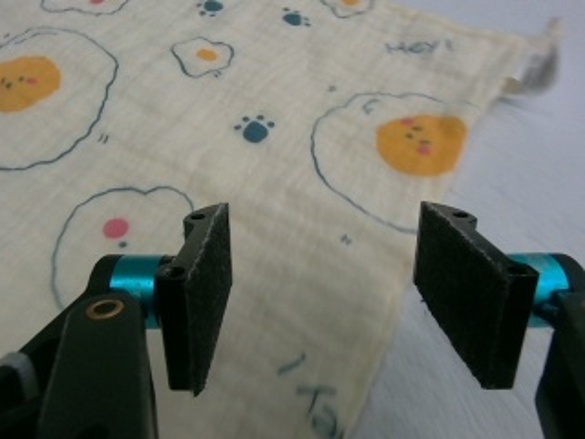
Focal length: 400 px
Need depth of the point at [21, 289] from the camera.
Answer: 4.8 inches
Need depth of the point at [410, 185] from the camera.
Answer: 6.1 inches
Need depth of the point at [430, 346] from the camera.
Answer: 4.7 inches
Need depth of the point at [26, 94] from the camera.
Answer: 6.9 inches
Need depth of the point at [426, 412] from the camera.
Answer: 4.3 inches
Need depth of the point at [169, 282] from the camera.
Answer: 2.7 inches
